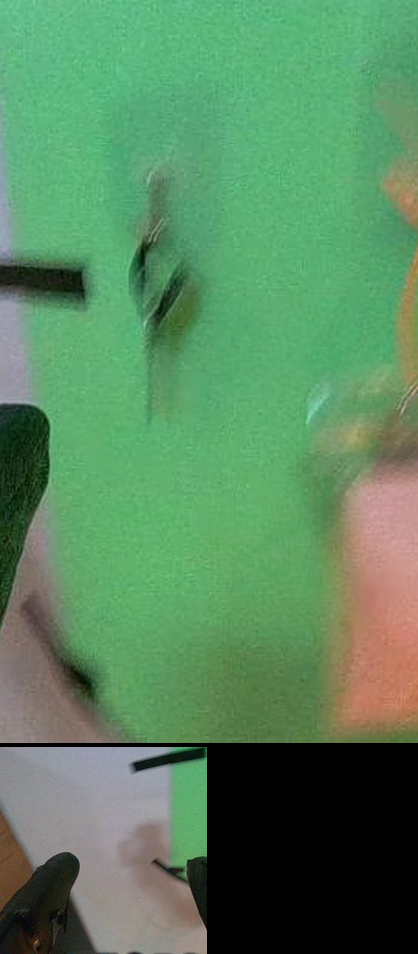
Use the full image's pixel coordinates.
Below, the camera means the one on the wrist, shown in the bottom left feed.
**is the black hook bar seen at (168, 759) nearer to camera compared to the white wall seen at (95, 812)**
Yes

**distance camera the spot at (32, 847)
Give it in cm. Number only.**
50.5

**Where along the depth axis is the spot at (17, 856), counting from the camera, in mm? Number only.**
488

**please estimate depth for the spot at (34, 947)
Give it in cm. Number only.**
6.3

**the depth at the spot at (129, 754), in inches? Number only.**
10.8

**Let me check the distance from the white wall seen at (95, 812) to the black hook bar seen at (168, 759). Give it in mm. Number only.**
165

